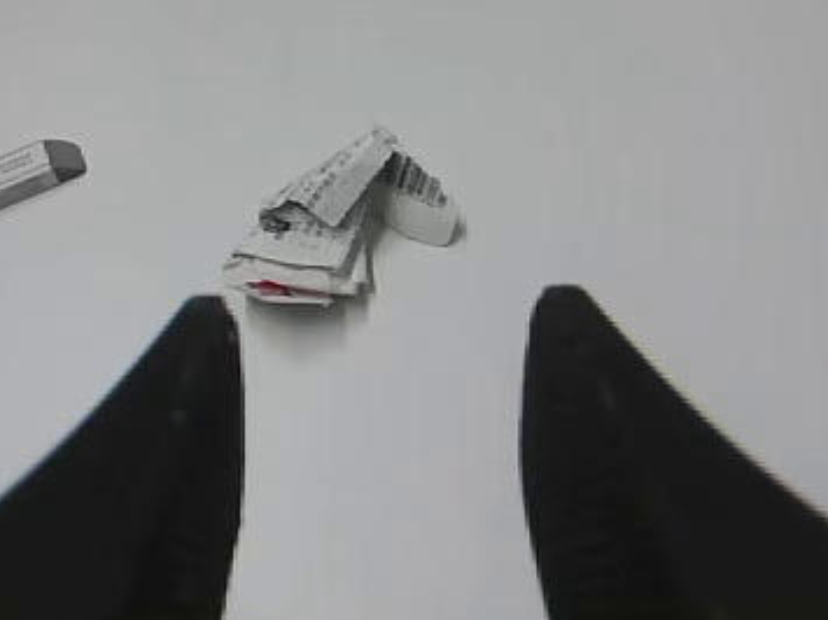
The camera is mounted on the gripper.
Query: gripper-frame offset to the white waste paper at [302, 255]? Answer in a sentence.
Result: The TCP reaches the white waste paper at [302, 255] after a tool-frame translation of 2.3 cm left, 10.8 cm down and 21.5 cm forward.
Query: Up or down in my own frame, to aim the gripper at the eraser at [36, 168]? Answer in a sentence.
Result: In the gripper's own frame, the vertical direction toward the eraser at [36, 168] is down.
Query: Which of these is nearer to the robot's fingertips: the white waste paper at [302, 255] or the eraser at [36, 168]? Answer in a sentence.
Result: Between the white waste paper at [302, 255] and the eraser at [36, 168], the end effector is closest to the white waste paper.
